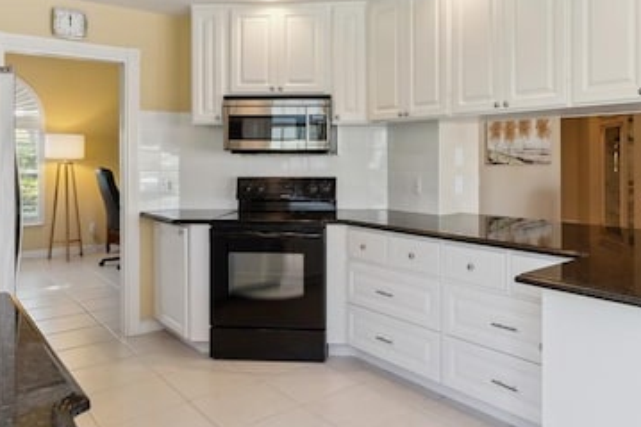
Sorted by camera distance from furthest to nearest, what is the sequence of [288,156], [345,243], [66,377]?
[288,156] → [345,243] → [66,377]

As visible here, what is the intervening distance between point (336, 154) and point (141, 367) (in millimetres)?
1856

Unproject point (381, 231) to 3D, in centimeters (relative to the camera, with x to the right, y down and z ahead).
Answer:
(36, 9, 312)

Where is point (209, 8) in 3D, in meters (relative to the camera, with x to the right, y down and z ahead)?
(-0.77, -1.46, 3.73)

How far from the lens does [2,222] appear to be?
2.26 m

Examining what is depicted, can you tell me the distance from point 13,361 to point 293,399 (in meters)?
1.98

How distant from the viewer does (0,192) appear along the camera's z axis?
2.25m

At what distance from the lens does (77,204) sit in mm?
7498

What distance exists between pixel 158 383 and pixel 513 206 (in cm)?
423

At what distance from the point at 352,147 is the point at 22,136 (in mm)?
4886

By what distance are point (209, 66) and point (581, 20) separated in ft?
8.07

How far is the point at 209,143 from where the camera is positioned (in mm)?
4158

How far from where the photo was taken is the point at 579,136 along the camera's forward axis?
7.08 metres

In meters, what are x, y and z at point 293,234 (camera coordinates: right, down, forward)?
(-0.15, 0.12, 3.39)

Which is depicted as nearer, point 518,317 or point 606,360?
point 606,360

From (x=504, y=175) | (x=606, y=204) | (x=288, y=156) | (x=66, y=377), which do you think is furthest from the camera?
(x=606, y=204)

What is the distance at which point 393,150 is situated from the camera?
382 cm

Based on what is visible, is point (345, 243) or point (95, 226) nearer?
point (345, 243)

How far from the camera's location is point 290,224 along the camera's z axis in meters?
3.38

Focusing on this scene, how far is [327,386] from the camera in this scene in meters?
3.11

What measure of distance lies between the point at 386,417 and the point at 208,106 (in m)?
2.32

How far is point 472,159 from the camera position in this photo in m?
3.57

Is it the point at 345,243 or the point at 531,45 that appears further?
the point at 345,243
